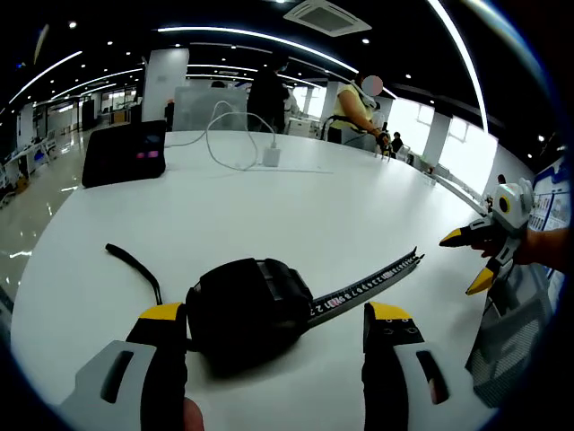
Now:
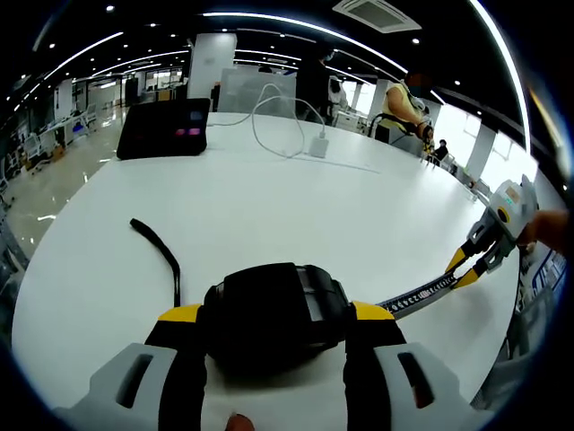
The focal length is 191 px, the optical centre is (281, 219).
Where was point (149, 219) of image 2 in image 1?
[122, 243]
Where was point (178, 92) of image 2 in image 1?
[132, 113]
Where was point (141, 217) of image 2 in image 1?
[115, 242]
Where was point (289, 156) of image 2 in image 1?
[243, 169]
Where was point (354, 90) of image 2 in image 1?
[305, 95]
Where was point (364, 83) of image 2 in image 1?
[315, 87]
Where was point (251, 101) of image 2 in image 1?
[204, 117]
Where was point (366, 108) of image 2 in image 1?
[318, 111]
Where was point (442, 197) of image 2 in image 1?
[400, 187]
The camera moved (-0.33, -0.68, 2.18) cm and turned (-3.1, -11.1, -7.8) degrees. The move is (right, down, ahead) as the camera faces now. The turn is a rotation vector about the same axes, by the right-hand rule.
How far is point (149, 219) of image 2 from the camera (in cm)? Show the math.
Same point in image 1: (122, 243)
Lens distortion: too large to triangulate
Estimated depth ≈ 21.5 cm
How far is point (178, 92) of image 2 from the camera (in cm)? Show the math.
Same point in image 1: (132, 113)
Lens distortion: too large to triangulate
Estimated depth ≈ 385.5 cm
